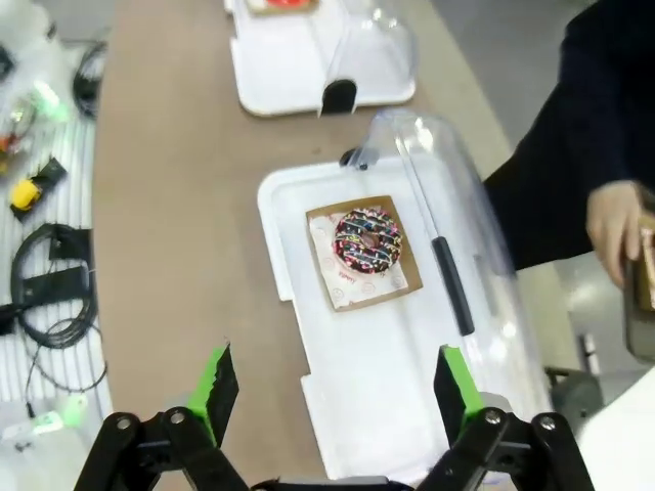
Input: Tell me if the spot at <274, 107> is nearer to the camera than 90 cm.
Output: Yes.
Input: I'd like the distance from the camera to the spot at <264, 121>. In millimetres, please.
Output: 561 mm.
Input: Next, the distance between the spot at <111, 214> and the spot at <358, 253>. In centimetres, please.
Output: 36.4 cm.
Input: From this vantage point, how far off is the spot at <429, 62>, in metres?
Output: 1.824 m.
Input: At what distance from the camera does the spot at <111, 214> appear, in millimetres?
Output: 479 mm.
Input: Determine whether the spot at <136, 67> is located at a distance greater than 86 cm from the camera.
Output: No.
